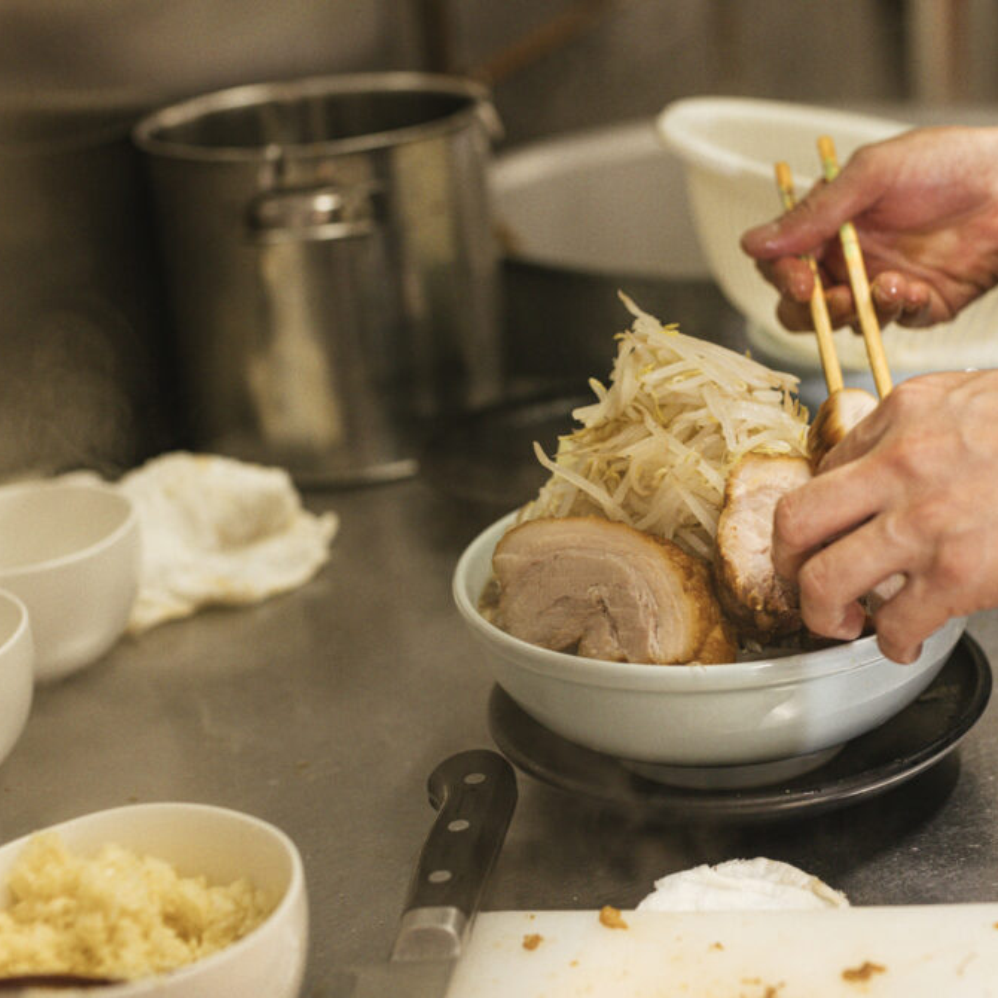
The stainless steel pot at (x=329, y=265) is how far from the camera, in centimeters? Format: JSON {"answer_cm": 123.5}
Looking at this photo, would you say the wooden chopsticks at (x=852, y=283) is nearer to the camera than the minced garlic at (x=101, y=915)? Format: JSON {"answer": false}
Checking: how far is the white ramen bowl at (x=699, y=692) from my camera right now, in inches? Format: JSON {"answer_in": 34.6}
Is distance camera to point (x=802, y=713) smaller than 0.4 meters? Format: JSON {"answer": false}
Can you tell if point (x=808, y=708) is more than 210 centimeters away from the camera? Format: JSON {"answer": false}
